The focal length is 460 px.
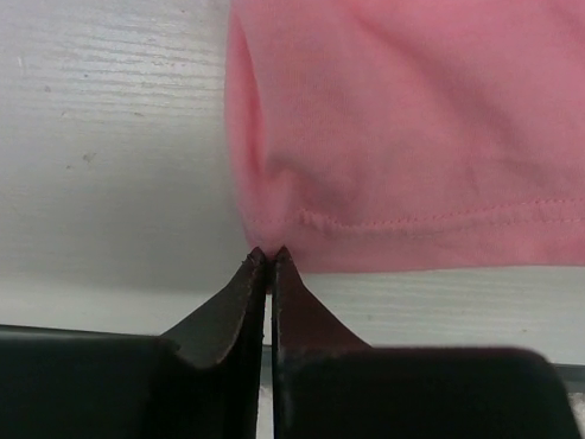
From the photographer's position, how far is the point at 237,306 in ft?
0.33

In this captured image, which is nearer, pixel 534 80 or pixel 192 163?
pixel 534 80

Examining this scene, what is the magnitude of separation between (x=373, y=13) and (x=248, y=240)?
0.256 ft

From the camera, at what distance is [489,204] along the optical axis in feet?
0.46

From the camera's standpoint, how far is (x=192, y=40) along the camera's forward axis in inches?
4.94

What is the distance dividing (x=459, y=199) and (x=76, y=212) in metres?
0.12

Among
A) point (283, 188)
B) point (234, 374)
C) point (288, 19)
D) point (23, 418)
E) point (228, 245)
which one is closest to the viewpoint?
point (23, 418)

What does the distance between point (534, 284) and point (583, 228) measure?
3.0 cm

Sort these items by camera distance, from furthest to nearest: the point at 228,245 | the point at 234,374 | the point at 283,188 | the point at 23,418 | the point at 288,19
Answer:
the point at 228,245 → the point at 283,188 → the point at 288,19 → the point at 234,374 → the point at 23,418

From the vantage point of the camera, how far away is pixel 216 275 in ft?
0.54

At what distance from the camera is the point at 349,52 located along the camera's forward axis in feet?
0.39

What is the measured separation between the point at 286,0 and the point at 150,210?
0.257 ft

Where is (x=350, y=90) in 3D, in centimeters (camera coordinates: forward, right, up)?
(12.2, 1.5, 3.4)

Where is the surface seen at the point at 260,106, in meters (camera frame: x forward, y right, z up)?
(0.127, -0.009, 0.031)

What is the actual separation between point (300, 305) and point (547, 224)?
8.8 centimetres

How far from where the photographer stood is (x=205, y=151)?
0.14m

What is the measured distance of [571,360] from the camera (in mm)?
181

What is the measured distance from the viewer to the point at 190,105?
13.4 centimetres

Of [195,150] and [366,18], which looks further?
[195,150]

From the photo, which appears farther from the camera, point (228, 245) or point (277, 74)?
point (228, 245)

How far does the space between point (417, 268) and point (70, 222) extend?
4.59 inches

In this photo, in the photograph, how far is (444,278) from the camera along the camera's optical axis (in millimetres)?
164

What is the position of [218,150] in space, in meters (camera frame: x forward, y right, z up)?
(0.141, -0.022, 0.021)
